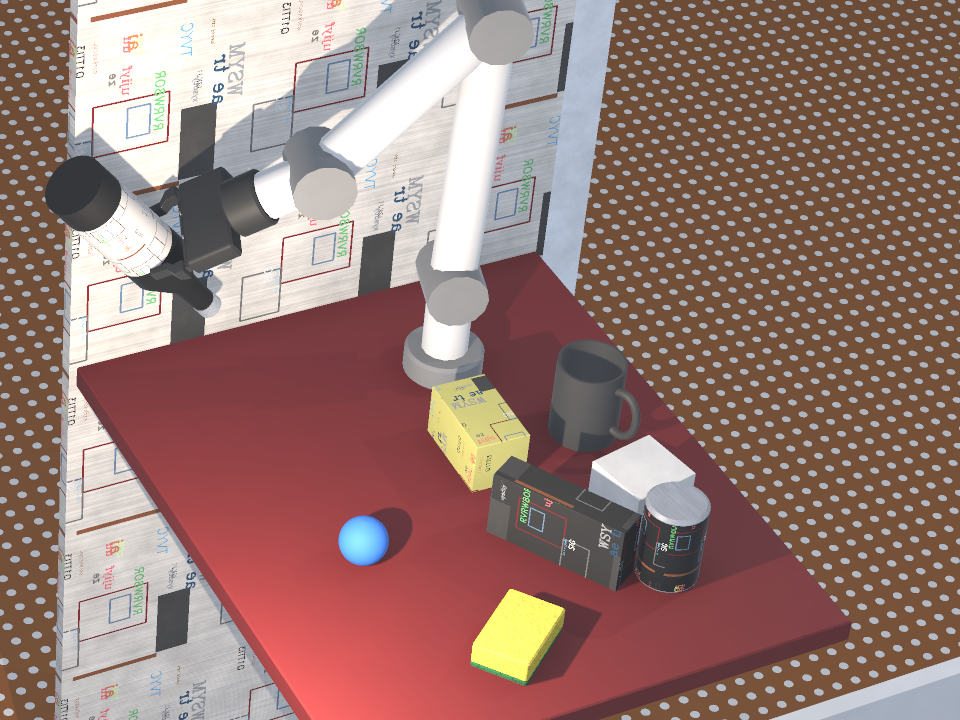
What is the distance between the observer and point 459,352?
4113 millimetres

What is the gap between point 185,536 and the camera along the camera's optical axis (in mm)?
3892

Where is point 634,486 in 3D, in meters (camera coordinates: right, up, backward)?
(0.176, -0.144, -3.907)

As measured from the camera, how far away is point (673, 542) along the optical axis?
12.557 feet

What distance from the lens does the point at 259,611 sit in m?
3.794

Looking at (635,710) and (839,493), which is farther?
(839,493)

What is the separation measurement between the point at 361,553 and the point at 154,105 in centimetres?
56.5

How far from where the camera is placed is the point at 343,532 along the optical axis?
384.4 centimetres

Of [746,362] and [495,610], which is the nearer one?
[495,610]

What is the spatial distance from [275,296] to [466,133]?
40.2 centimetres

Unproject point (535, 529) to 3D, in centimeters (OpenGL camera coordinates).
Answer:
(6.3, -19.3, -388.8)

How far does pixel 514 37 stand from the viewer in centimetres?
381.5

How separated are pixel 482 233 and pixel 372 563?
1.409 feet

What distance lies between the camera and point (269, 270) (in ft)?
13.613

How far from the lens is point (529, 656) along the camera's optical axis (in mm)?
3731

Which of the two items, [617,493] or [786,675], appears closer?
[617,493]

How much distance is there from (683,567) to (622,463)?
15.6 centimetres
